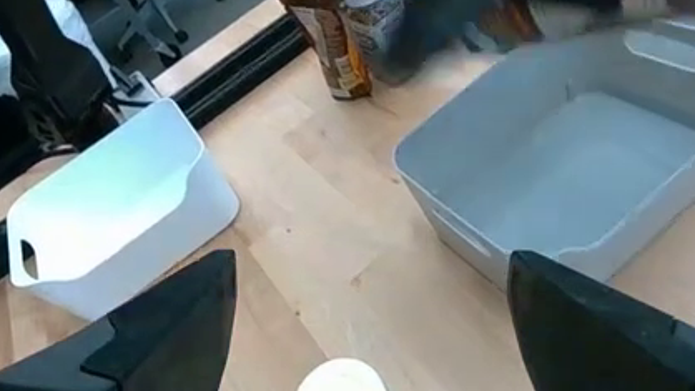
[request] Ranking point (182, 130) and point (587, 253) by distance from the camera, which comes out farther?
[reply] point (182, 130)
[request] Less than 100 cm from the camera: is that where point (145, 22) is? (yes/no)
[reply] no
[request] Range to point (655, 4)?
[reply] about 26.5 cm
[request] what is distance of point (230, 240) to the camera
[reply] about 48.5 cm
